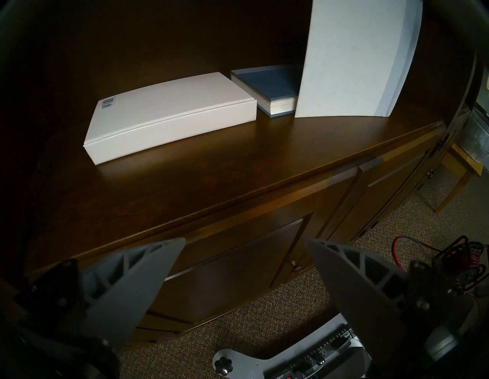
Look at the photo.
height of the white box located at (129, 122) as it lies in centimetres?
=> 3
